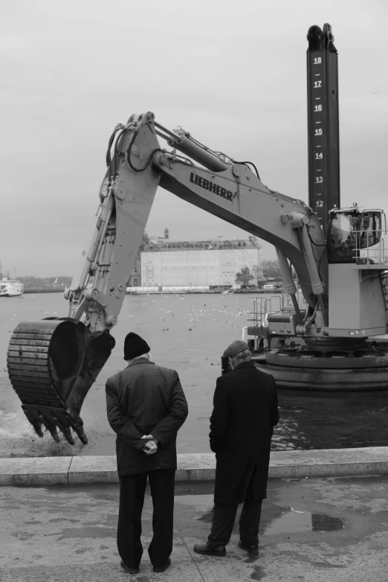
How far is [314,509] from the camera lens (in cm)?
638

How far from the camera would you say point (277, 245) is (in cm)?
1902

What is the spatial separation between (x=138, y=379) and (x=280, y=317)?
15739 mm

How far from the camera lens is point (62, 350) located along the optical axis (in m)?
10.4

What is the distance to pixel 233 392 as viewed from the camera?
17.5ft

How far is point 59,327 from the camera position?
10266mm

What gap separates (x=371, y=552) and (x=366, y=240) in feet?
47.0

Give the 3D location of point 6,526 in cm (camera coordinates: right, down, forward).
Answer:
(-150, 187, 581)

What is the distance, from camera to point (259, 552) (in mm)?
5359

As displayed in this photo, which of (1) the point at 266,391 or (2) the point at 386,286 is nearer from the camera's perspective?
(1) the point at 266,391

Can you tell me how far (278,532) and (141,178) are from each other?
899cm

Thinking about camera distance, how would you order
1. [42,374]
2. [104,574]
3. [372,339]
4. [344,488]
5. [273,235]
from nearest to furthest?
[104,574]
[344,488]
[42,374]
[273,235]
[372,339]

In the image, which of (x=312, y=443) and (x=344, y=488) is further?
(x=312, y=443)

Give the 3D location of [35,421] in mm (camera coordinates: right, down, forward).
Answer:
(-2270, 1866, 10438)

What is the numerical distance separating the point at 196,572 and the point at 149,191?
31.8 feet

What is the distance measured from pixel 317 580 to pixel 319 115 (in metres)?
20.6

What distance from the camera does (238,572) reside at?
4.98 metres

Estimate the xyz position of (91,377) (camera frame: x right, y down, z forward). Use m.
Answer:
(-1.50, 1.27, 10.73)

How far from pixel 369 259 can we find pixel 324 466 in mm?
12317

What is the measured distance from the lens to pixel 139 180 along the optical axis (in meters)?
13.6

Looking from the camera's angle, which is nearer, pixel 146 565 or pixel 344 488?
pixel 146 565

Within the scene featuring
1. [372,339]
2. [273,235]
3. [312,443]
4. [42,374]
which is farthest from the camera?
[372,339]

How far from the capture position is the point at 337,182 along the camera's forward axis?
24.2 meters
